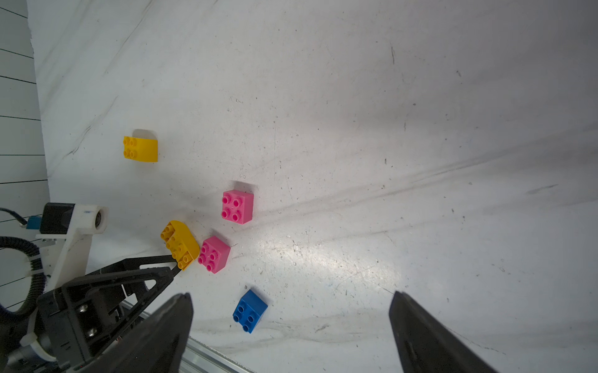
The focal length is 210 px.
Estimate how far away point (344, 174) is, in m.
0.209
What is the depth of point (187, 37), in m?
0.272
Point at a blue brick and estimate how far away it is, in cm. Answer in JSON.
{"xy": [250, 308], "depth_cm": 25.6}
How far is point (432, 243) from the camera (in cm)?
18.4
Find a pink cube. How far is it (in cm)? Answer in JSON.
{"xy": [237, 201], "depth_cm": 24.0}
